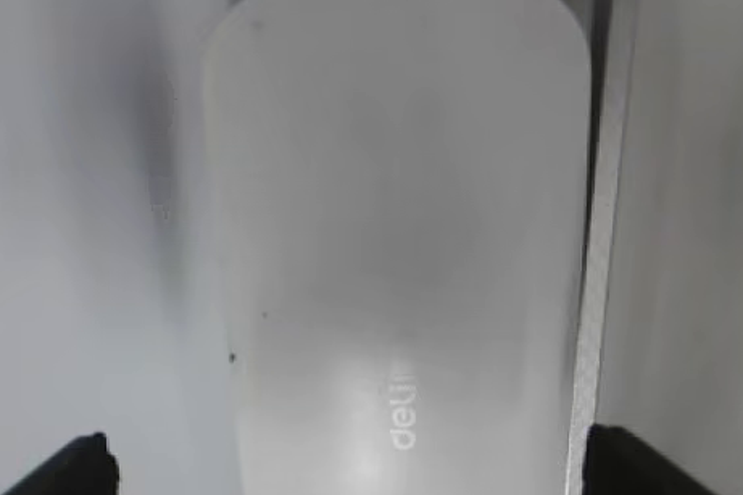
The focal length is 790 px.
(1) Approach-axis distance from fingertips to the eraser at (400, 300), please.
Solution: 0.9 in.
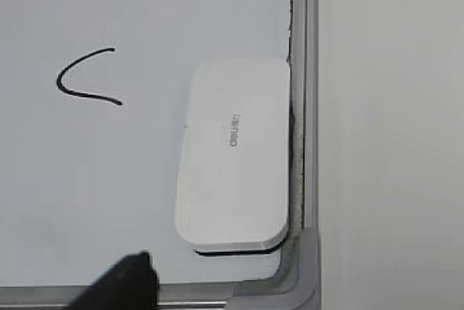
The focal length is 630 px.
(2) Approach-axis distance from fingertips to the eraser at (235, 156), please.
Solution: 9.0 in.
